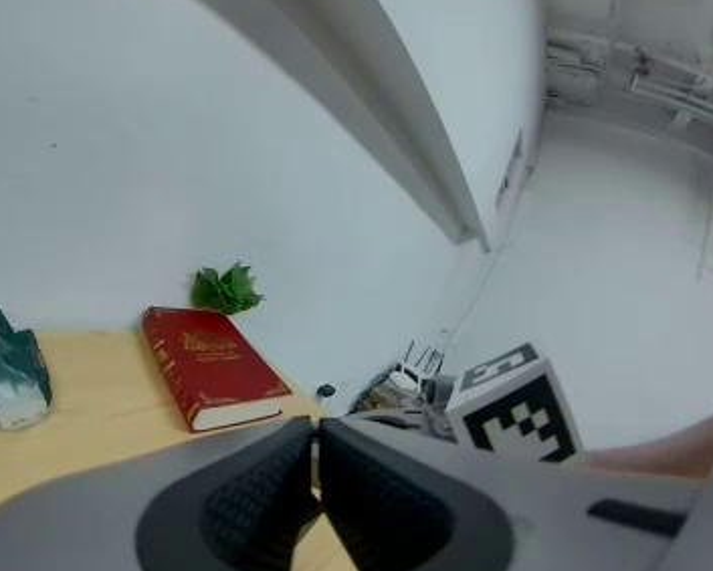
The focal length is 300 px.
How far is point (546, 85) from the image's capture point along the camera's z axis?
2.259 metres

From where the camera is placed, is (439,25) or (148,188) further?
(439,25)

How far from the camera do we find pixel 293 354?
1033 mm

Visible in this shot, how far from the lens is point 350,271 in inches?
43.06

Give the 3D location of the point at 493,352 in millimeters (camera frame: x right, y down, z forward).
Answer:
(1160, 564, 2489)

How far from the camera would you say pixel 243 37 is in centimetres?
42.5

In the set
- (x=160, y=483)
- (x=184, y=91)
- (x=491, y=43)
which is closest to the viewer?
(x=160, y=483)

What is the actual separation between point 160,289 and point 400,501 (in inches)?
23.87

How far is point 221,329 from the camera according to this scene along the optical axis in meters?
0.579

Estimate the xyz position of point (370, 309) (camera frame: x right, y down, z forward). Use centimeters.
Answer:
(6.5, 11.1, 139.0)

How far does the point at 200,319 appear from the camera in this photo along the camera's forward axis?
574 millimetres

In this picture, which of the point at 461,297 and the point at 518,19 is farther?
the point at 461,297

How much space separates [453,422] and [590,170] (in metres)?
3.194

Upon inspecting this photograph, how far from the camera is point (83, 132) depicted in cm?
30.5

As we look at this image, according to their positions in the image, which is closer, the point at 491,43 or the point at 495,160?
the point at 491,43

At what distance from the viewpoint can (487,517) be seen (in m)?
0.055

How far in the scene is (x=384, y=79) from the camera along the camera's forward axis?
2.305ft

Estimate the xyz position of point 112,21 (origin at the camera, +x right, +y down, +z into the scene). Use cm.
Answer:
(-33.1, -37.3, 25.6)

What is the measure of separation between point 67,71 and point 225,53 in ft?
0.863

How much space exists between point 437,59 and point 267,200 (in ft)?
1.852

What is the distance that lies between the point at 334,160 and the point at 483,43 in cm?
73.3

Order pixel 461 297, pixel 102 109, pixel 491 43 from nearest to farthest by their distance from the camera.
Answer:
1. pixel 102 109
2. pixel 491 43
3. pixel 461 297

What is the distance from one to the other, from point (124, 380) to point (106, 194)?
29.6 cm
